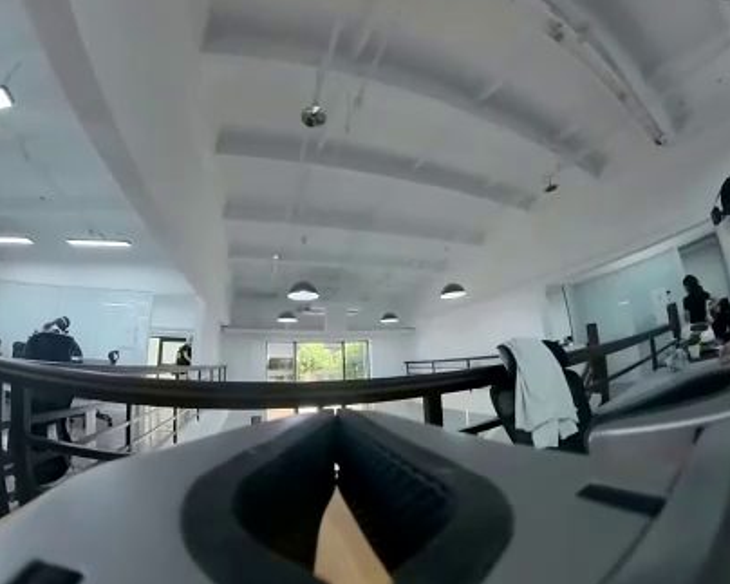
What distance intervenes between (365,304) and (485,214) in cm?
327.4

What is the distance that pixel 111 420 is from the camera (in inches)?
118.27

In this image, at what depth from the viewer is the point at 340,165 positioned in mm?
3347

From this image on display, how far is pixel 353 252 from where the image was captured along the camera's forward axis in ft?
18.801

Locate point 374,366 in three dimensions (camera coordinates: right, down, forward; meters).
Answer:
(0.238, 1.662, 6.052)

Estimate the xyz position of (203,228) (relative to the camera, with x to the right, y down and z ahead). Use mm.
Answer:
(-2070, -804, 3062)

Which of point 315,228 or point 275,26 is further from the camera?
point 315,228

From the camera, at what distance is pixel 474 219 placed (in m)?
5.198

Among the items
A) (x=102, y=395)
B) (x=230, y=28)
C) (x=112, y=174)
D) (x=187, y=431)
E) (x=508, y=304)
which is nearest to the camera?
(x=102, y=395)

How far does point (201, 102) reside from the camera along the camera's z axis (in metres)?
2.043

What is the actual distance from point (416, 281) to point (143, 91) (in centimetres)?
611.1

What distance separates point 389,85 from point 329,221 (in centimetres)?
269.3

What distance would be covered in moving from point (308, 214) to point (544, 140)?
148.02 inches

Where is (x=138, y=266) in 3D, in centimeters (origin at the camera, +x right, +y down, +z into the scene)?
(-429.5, -42.6, 412.8)

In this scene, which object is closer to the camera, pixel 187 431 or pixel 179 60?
pixel 179 60

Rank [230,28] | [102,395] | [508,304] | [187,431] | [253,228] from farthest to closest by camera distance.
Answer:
[508,304] > [253,228] > [187,431] > [230,28] > [102,395]

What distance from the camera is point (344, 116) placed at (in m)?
2.710

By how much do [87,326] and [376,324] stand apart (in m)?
5.880

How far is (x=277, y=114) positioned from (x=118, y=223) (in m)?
3.494

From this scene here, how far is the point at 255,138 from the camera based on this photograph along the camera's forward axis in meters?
2.879

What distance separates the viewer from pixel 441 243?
5614 mm

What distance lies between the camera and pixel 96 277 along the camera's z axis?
3636 mm
